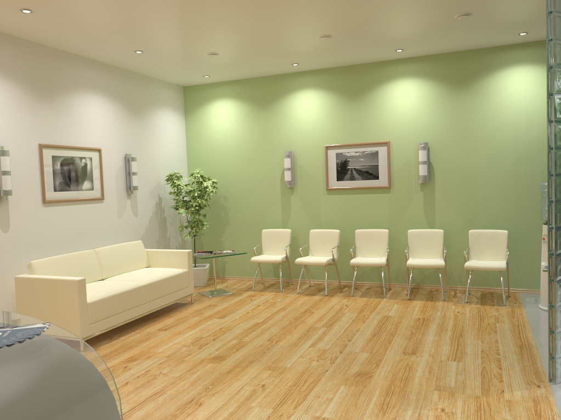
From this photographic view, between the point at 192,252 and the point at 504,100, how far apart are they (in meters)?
4.72

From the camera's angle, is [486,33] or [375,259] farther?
[375,259]

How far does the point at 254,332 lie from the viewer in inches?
208

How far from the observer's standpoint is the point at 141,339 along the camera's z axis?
5194 mm

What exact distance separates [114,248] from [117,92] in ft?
7.39

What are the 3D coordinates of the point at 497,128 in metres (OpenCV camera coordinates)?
(2.95, -1.10, 6.61)

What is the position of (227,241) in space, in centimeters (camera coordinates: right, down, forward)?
(-91, 53, 832)

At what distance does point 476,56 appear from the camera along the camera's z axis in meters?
6.65

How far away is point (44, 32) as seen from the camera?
17.4 ft

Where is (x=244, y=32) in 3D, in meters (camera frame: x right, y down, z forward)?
(-0.41, -2.03, 5.54)

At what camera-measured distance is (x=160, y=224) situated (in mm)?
7788

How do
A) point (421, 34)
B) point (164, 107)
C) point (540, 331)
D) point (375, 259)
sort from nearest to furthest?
point (540, 331)
point (421, 34)
point (375, 259)
point (164, 107)

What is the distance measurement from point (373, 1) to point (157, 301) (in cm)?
416

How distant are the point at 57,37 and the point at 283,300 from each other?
14.0ft

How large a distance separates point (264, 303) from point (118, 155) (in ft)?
9.61

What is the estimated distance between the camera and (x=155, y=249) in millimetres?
6845

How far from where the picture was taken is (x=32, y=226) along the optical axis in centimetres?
555

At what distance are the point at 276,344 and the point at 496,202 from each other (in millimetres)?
3791

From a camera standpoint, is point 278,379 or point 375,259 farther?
point 375,259

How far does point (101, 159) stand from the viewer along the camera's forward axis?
6.55 meters

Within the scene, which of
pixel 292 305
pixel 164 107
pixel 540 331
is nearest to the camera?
pixel 540 331

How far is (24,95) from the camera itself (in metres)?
5.49

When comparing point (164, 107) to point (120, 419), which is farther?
point (164, 107)
